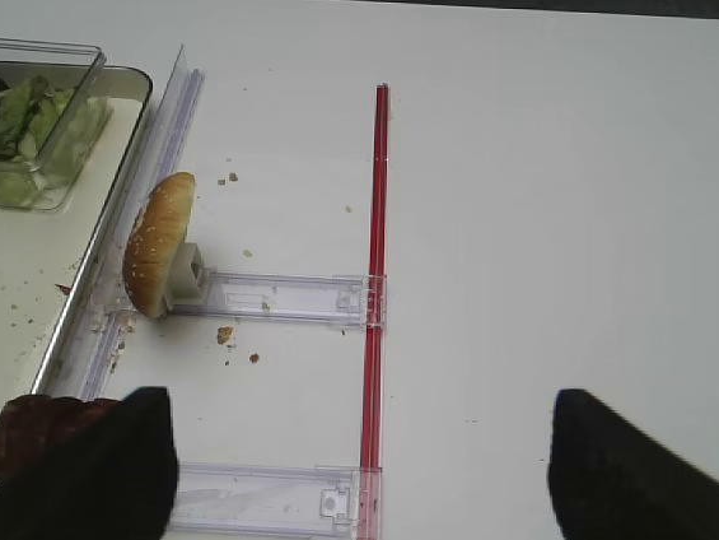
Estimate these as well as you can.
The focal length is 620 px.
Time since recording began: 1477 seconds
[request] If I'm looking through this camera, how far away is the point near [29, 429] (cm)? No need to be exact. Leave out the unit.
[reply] 29
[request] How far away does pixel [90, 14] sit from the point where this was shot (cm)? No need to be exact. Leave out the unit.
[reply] 60
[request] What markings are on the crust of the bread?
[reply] Small pale seeds
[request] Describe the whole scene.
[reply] A white tabletop holds a piece of bun standing on its edge against a clear plastic rail, with crumbs scattered around it. On the left is a metal-rimmed tray with a clear container of green leaves and a dark reddish-brown item, and red strips run down the middle of the table. Two dark gripper fingers show at the bottom of the view.
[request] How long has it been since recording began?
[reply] It has been 1477 seconds since recording began.
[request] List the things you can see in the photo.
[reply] Bun, leafy greens, clear container, tray, dark reddish-brown item, plastic rails, red strips, crumbs, white table, gripper fingers
